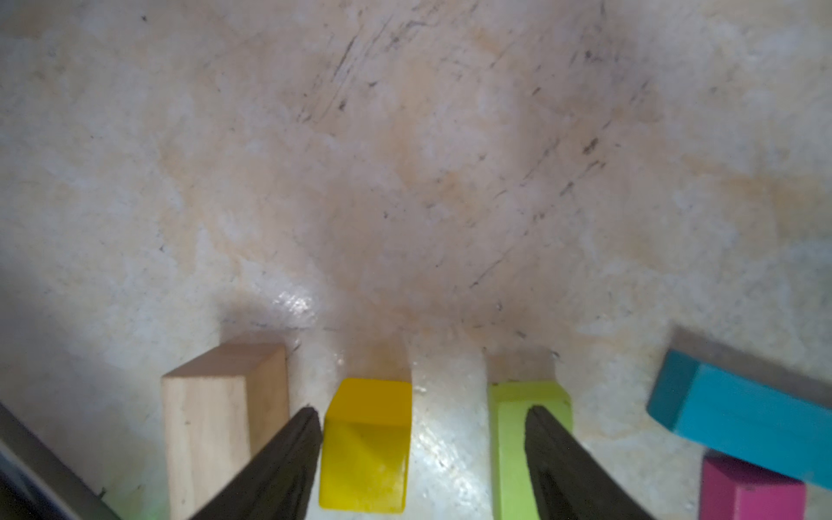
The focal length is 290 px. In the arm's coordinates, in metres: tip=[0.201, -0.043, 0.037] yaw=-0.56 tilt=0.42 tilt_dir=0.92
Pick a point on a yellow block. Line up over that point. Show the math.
Yellow block: at (365, 453)
Going straight down, the gripper lands at: (417, 378)
Gap right in the image: about -0.018 m
Gap up in the image: about -0.010 m
Image right, in the arm's axes = (cos(yaw), sin(yaw)) = (cos(-0.56), sin(-0.56)) = (0.847, -0.531)
Image up, in the arm's axes = (-sin(yaw), cos(yaw)) = (0.531, 0.847)
Move = gap right * image right + gap up * image up = -0.018 * (0.847, -0.531) + (-0.010) * (0.531, 0.847) = (-0.021, 0.001) m
Goal = tip + move = (0.201, -0.043) + (-0.021, 0.001) = (0.180, -0.042) m
Distance to move = sqrt((-0.021)^2 + 0.001^2) = 0.021 m
Lined up before moving (within 0.02 m)? 0.021 >= 0.02, so no
